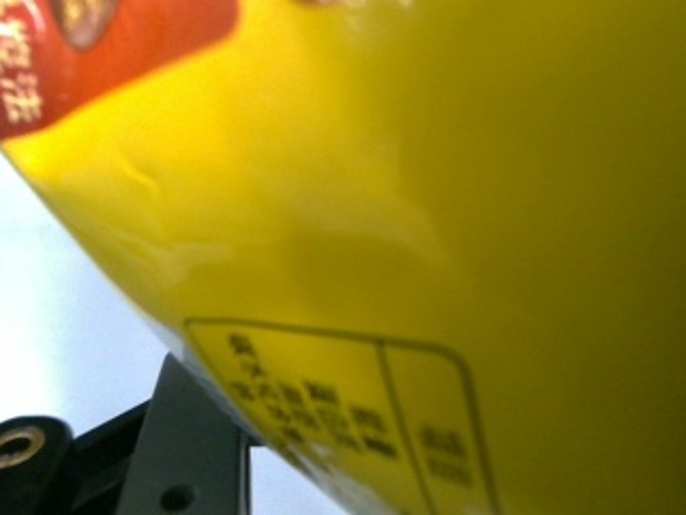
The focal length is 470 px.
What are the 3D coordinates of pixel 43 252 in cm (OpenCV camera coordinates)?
(-12.3, -0.2, 18.6)

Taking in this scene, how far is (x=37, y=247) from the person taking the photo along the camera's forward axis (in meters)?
0.19

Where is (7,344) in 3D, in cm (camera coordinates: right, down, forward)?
(-11.9, 3.1, 16.1)

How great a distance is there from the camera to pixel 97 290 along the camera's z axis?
0.17 meters

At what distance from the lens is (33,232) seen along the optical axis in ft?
0.63

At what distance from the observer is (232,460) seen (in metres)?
0.07

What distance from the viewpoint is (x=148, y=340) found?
6.42 inches

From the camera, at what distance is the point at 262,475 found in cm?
13.7

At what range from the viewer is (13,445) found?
0.216ft

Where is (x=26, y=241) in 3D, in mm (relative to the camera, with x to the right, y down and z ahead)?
(-132, -7, 189)

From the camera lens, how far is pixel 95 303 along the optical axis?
0.17 m

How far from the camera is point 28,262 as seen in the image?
183 millimetres

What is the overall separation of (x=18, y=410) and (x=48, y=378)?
1.2cm
